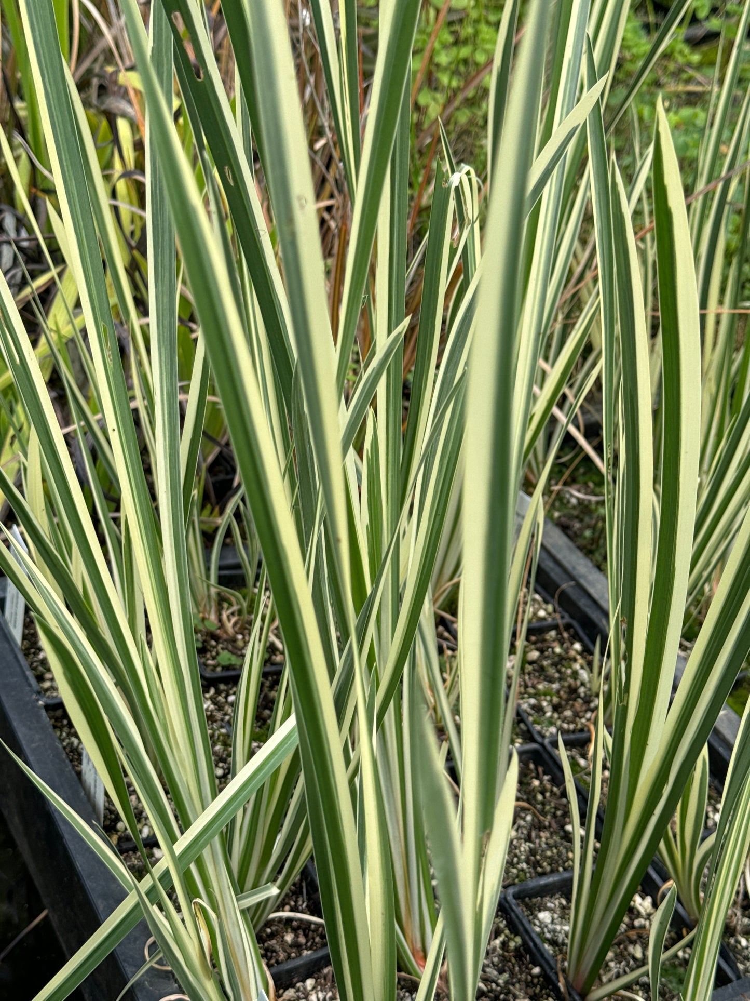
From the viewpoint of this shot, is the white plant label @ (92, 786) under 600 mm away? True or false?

false

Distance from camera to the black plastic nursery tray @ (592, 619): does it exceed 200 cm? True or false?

false

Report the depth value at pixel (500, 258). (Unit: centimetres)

48 cm

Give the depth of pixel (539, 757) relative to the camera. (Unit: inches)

38 in

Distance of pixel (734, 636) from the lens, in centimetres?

66 cm

